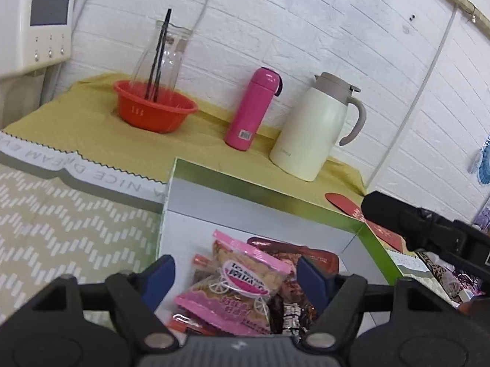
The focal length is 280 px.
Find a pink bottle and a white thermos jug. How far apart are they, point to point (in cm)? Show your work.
Pink bottle: pixel (264, 85), depth ≈ 57.7 cm
White thermos jug: pixel (305, 141), depth ≈ 61.6 cm
Gap across the image ≈ 15.4 cm
Depth gap = 61.6 - 57.7 = 3.9 cm
Distance = √(gap across the image² + depth gap²) = √(15.4² + 3.9²) = 15.9 cm
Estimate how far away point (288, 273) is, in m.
0.252
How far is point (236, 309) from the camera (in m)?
0.196
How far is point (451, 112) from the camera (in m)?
0.739
